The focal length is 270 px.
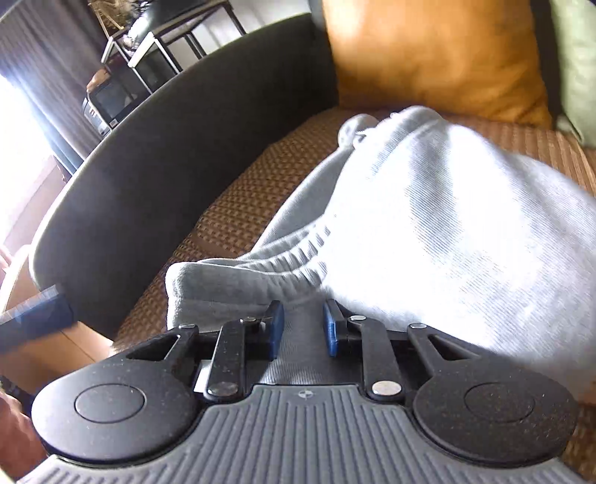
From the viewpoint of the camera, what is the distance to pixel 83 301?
37.4cm

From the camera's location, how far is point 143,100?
1.097 metres

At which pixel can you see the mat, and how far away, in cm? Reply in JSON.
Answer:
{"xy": [237, 201], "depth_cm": 44.6}

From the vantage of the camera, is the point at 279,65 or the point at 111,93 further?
the point at 111,93

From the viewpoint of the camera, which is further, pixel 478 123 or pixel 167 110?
pixel 167 110

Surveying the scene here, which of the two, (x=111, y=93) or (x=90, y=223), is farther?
(x=111, y=93)

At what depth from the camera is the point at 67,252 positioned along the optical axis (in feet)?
1.151

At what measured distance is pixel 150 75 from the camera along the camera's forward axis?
0.896m

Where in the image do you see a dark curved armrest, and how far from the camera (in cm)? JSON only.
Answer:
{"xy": [167, 148], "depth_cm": 45.0}

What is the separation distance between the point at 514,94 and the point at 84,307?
795 millimetres

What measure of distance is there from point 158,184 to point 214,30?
0.848m

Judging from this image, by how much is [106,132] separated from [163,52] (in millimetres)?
793

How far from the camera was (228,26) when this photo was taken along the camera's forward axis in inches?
30.47

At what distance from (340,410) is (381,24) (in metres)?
0.500

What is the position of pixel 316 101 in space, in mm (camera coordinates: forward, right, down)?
(626, 28, -346)

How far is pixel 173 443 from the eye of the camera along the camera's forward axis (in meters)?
0.038

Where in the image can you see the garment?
(447,223)

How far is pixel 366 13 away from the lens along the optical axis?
1.124ft

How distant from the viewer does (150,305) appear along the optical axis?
1.249ft

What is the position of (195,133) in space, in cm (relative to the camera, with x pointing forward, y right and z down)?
(47.6, -21.1, -20.7)
